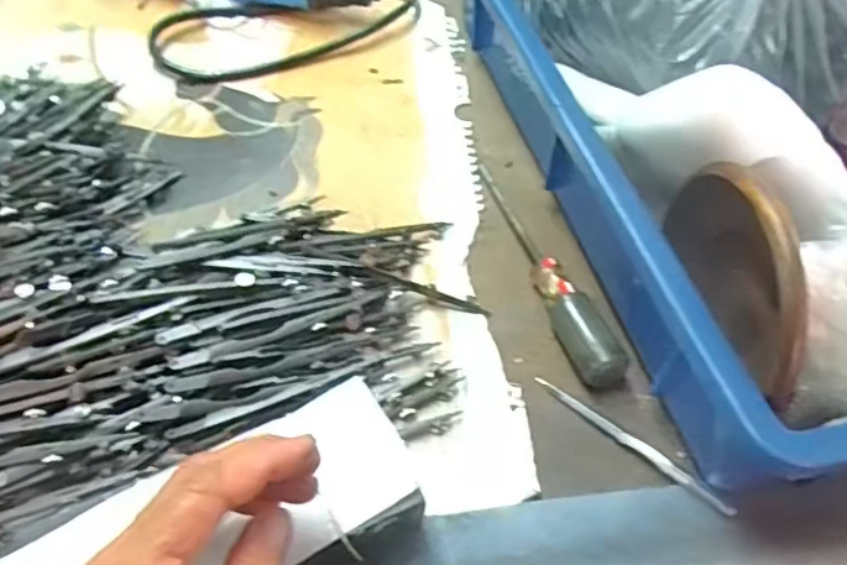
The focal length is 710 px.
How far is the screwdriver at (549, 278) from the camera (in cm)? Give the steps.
Edge pixels: (476, 163), (623, 384)
Real size parallel to the image plane: about 15.0 cm
Size in the image = sqrt((623 - 476)^2 + (384 - 163)^2) = 265 px
Depth = focal length * real size / size in the image = 710 * 15.0 / 265 = 40.2 cm
